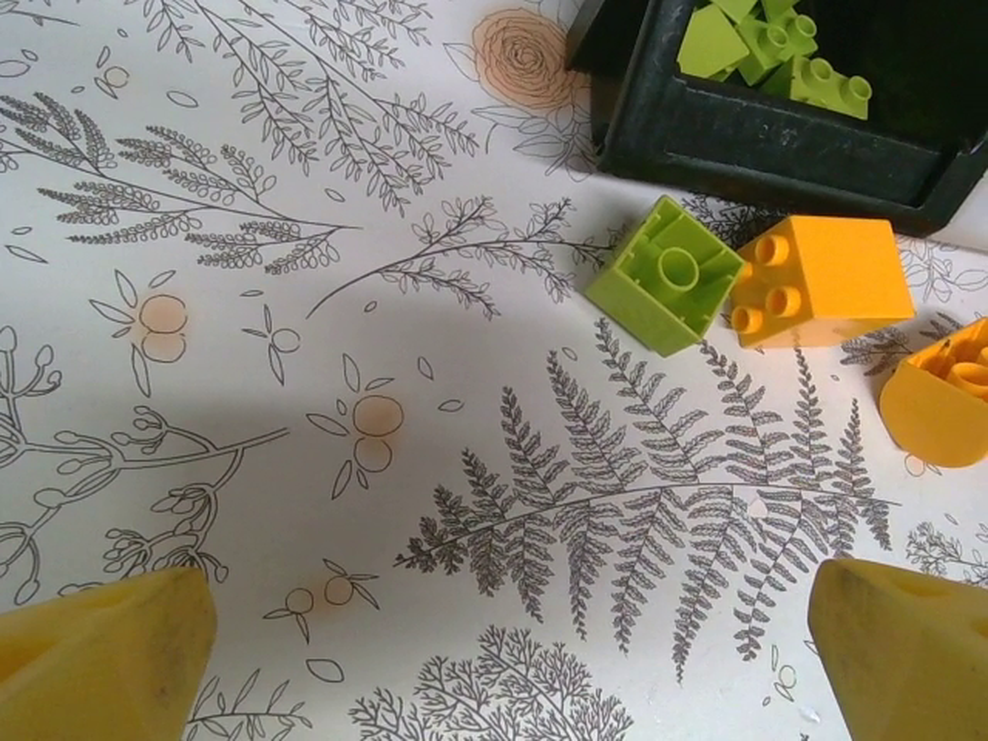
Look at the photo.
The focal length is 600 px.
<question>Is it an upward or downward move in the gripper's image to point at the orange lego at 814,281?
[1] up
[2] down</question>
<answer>1</answer>
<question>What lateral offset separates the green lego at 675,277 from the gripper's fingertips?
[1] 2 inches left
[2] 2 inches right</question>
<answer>2</answer>
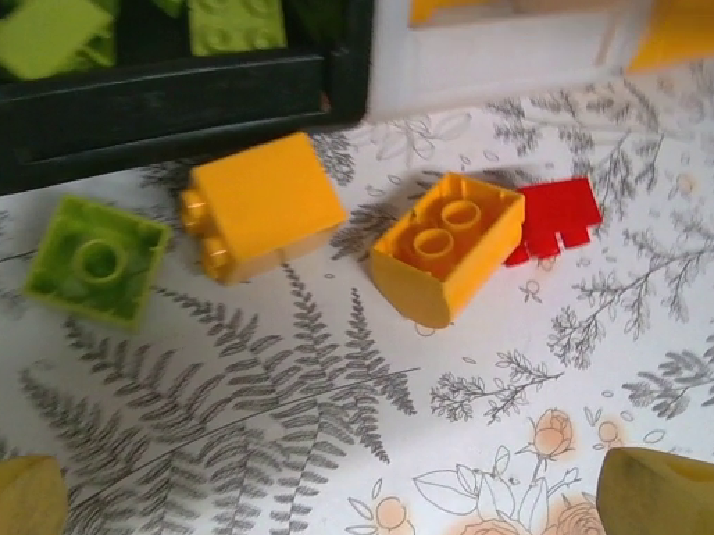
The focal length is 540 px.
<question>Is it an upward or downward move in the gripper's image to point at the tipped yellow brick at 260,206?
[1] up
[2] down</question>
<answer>1</answer>
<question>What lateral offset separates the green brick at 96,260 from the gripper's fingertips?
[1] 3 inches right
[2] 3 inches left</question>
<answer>2</answer>
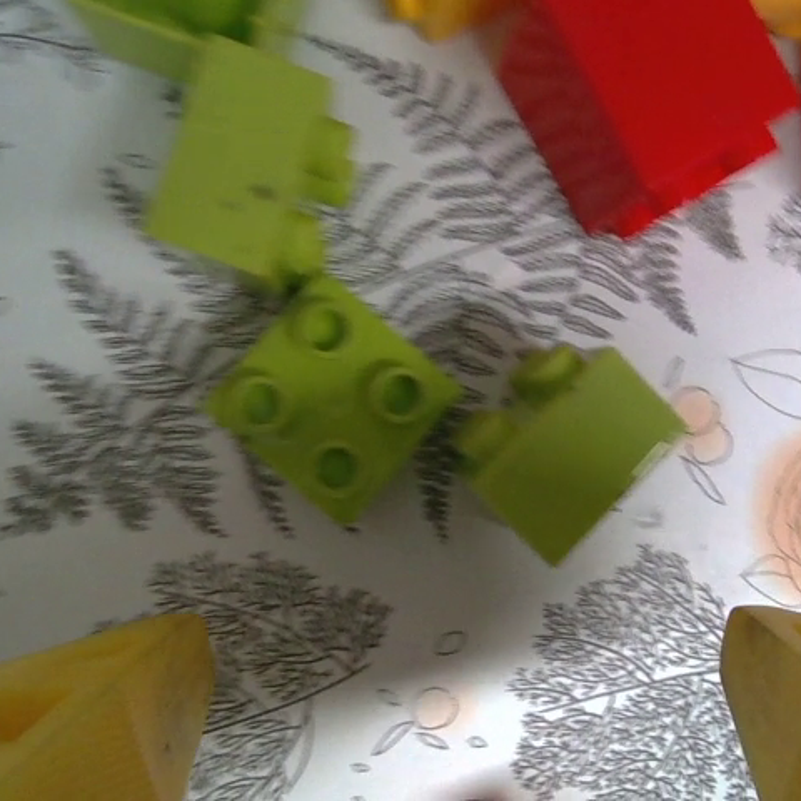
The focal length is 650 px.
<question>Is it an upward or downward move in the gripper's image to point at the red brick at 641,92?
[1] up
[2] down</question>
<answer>1</answer>
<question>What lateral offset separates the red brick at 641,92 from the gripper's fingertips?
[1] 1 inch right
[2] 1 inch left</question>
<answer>1</answer>
